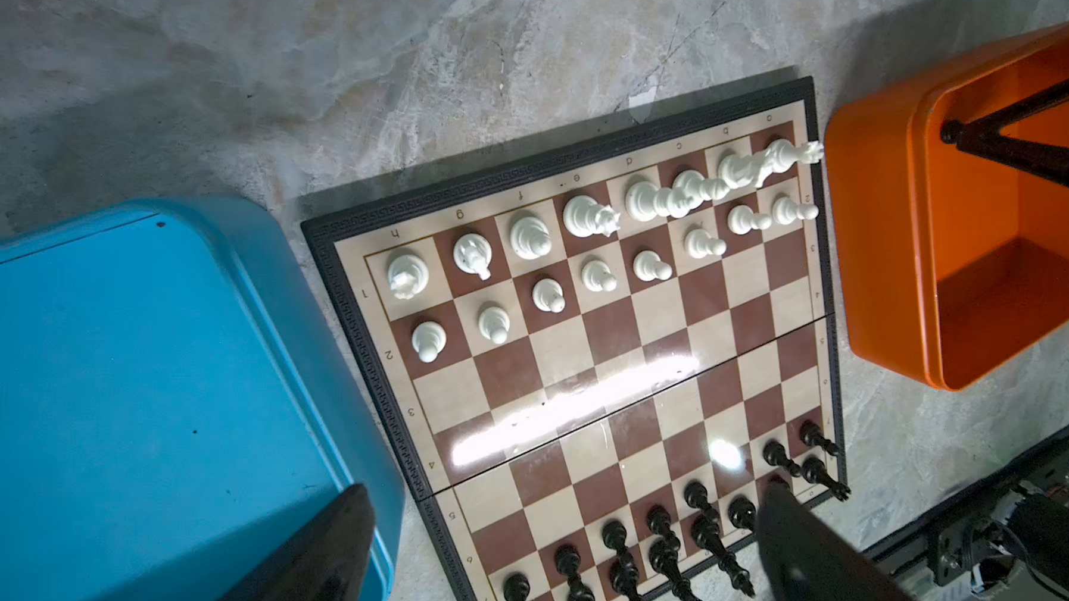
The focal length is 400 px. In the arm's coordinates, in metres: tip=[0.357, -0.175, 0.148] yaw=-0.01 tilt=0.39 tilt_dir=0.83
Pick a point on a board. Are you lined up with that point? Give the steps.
Board: at (633, 393)
Going straight down, the gripper lands at: (503, 350)
Error right in the picture ~ 0.079 m
Error up in the picture ~ -0.042 m
Picture right, in the arm's axes = (cos(yaw), sin(yaw)) = (cos(-0.01), sin(-0.01)) = (1.000, -0.010)
Picture up, in the arm's axes = (-sin(yaw), cos(yaw)) = (0.010, 1.000)
Move = error right * picture right + error up * picture up = 0.079 * (1.000, -0.010) + (-0.042) * (0.010, 1.000) = (0.079, -0.043) m
New position = tip + move = (0.357, -0.175) + (0.079, -0.043) = (0.436, -0.218) m
Length of the move = sqrt(0.079**2 + (-0.043)**2) = 0.090 m
Lined up (within 0.02 m)? 0.090 >= 0.02, so no
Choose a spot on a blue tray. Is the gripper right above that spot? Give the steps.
Blue tray: at (188, 425)
Going straight down, the gripper lands at: (503, 350)
Error right in the picture ~ -0.146 m
Error up in the picture ~ -0.032 m
Picture right, in the arm's axes = (cos(yaw), sin(yaw)) = (cos(-0.01), sin(-0.01)) = (1.000, -0.010)
Picture up, in the arm's axes = (-sin(yaw), cos(yaw)) = (0.010, 1.000)
Move = error right * picture right + error up * picture up = -0.146 * (1.000, -0.010) + (-0.032) * (0.010, 1.000) = (-0.146, -0.031) m
New position = tip + move = (0.357, -0.175) + (-0.146, -0.031) = (0.211, -0.206) m
Length of the move = sqrt((-0.146)**2 + (-0.031)**2) = 0.149 m
Lined up (within 0.02 m)? 0.149 >= 0.02, so no
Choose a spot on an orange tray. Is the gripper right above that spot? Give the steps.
Orange tray: at (978, 252)
Going straight down, the gripper lands at: (503, 350)
Error right in the picture ~ 0.391 m
Error up in the picture ~ 0.025 m
Picture right, in the arm's axes = (cos(yaw), sin(yaw)) = (cos(-0.01), sin(-0.01)) = (1.000, -0.010)
Picture up, in the arm's axes = (-sin(yaw), cos(yaw)) = (0.010, 1.000)
Move = error right * picture right + error up * picture up = 0.391 * (1.000, -0.010) + 0.025 * (0.010, 1.000) = (0.391, 0.021) m
New position = tip + move = (0.357, -0.175) + (0.391, 0.021) = (0.748, -0.154) m
Length of the move = sqrt(0.391**2 + 0.021**2) = 0.392 m
Lined up (within 0.02 m)? 0.392 >= 0.02, so no
